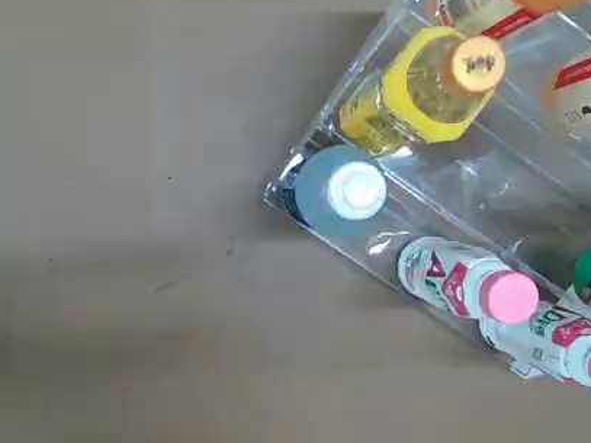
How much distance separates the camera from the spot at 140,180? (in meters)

0.585

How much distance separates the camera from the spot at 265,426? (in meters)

0.613

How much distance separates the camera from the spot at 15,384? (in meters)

0.579

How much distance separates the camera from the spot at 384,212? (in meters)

0.610

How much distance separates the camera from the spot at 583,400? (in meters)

0.653

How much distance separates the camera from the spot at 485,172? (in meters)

0.594

